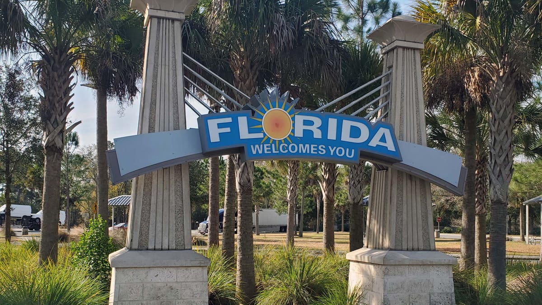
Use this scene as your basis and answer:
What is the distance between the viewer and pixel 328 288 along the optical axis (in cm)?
1016

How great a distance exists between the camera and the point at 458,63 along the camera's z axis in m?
13.1

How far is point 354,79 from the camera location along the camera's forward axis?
14.2m

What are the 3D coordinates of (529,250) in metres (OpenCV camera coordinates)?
(15.04, 5.71, 28.20)

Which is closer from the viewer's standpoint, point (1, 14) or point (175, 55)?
point (175, 55)

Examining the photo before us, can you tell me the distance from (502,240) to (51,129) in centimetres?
1080

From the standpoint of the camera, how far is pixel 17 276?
818cm

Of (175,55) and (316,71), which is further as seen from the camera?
(316,71)

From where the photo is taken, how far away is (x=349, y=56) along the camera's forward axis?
43.0 ft

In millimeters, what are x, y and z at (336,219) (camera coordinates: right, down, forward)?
(9173, 9394, 67562)

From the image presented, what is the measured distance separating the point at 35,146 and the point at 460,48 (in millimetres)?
17353

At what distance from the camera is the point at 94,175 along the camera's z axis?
47750mm

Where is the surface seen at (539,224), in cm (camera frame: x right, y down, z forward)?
(3018, 812, 5441)

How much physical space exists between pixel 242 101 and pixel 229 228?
11.5 ft

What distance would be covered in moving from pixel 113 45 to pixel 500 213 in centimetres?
1079

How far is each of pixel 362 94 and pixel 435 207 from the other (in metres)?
38.5

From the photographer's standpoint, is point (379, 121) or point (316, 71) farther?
point (316, 71)

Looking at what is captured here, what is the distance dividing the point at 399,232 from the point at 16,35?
30.3 feet

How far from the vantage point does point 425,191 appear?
9.38 metres

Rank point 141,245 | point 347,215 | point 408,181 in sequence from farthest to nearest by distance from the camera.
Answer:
1. point 347,215
2. point 408,181
3. point 141,245

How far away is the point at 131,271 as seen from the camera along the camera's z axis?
7.46m

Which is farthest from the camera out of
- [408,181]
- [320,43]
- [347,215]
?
[347,215]

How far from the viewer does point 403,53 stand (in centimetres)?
976
